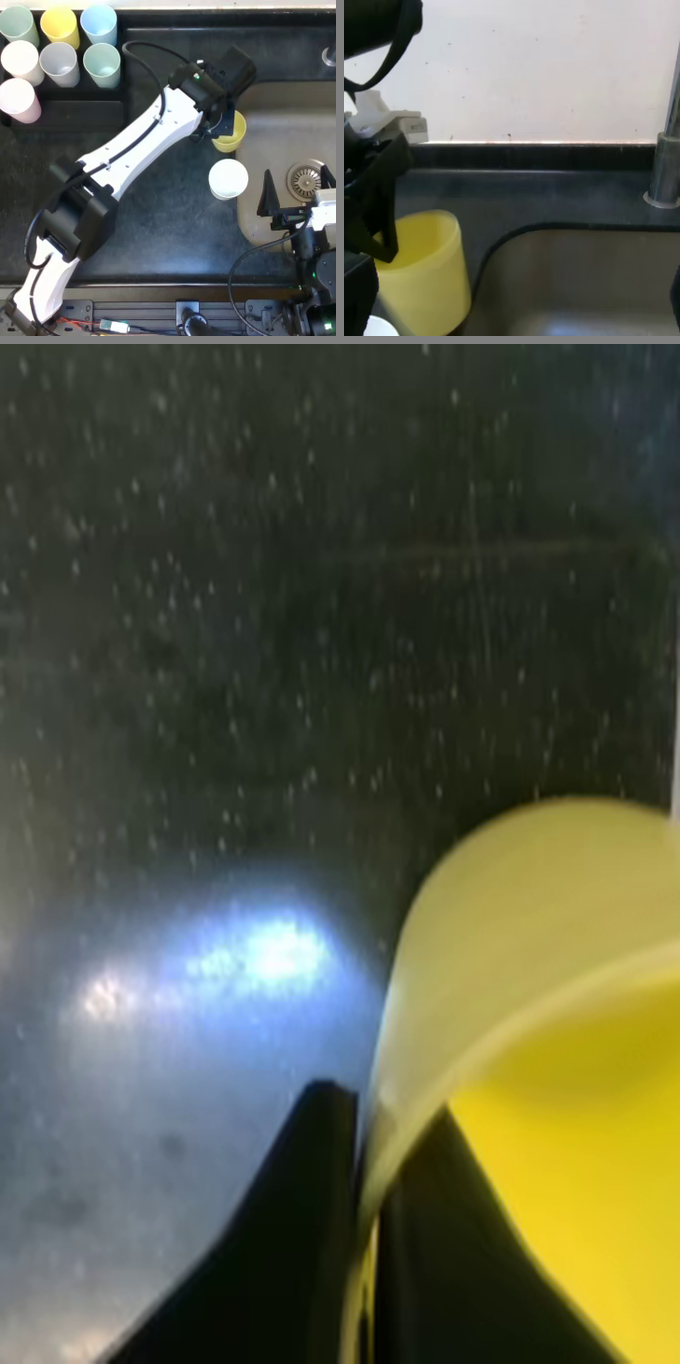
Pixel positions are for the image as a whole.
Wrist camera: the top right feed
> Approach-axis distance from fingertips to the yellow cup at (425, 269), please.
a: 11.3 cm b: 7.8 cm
b: 7.8 cm
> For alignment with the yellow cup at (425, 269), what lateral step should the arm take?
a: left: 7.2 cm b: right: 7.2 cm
a: left: 7.2 cm
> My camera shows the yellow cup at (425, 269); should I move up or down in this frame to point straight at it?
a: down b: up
a: down
